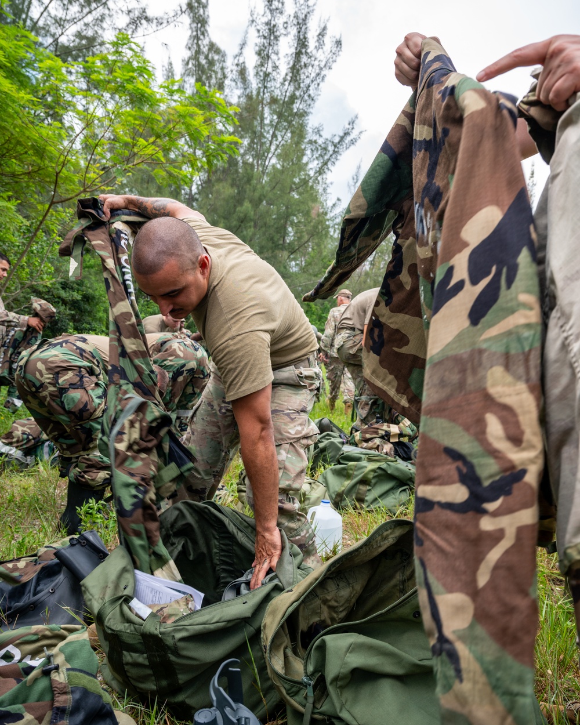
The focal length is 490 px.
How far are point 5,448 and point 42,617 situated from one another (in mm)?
3166

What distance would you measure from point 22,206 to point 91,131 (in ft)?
6.44

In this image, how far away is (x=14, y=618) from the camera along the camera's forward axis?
6.73ft

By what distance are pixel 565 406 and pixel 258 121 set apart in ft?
57.6

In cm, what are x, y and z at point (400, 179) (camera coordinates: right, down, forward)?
(33, -55, 146)

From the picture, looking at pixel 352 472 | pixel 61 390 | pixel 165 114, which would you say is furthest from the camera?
pixel 165 114

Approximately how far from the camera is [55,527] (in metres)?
3.18

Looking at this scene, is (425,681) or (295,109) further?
(295,109)

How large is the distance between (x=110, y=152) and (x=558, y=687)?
7.77m

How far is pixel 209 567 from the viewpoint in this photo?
2346 millimetres

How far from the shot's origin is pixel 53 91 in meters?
5.18

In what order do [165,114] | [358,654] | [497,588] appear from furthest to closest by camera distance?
[165,114], [358,654], [497,588]

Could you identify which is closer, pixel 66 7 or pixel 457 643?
pixel 457 643

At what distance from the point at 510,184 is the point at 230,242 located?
7.03ft

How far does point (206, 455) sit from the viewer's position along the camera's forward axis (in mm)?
2861

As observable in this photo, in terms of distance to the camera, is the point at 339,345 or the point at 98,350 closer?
the point at 98,350

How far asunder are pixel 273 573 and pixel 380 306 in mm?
1169

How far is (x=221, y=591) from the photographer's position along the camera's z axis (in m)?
2.32

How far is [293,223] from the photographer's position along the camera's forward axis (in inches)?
653

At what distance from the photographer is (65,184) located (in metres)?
5.64

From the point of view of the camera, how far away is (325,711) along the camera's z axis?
4.58ft

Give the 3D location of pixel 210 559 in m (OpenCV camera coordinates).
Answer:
(-0.38, 0.95, 2.35)

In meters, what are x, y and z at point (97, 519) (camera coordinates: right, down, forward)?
(-1.15, 0.94, 2.93)
